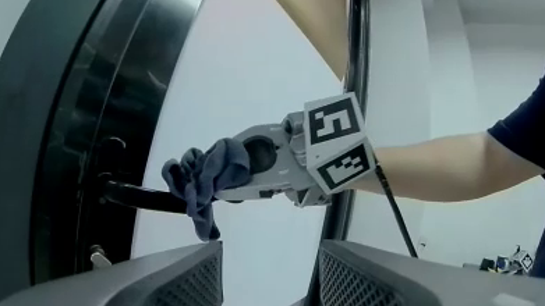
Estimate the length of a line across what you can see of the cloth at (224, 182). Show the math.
Real span ~ 7.6 cm
Opposite edges: (187, 202), (250, 169)
Span in pixels = sqrt((250 - 187)**2 + (202 - 169)**2) = 71 px
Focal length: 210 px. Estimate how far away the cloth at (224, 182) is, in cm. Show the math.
Distance = focal length * real span / span in pixels = 210 * 7.6 / 71 = 22.5 cm
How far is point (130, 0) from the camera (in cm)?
18.4
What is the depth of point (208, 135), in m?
0.343
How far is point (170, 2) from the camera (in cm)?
25.2
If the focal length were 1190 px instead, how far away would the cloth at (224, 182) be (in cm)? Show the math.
Distance = focal length * real span / span in pixels = 1190 * 7.6 / 71 = 127.4 cm
